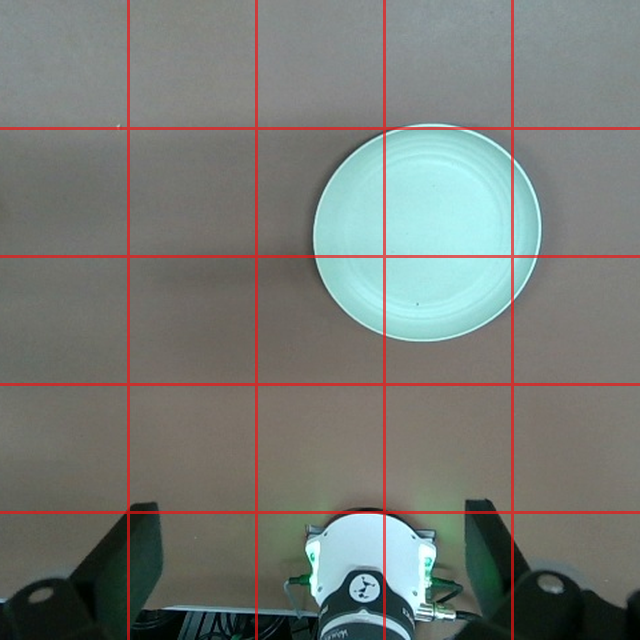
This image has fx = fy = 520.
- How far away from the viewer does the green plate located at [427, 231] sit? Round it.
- 53 cm
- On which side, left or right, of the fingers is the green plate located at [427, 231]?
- right
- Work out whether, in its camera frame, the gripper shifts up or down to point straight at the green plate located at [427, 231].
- up
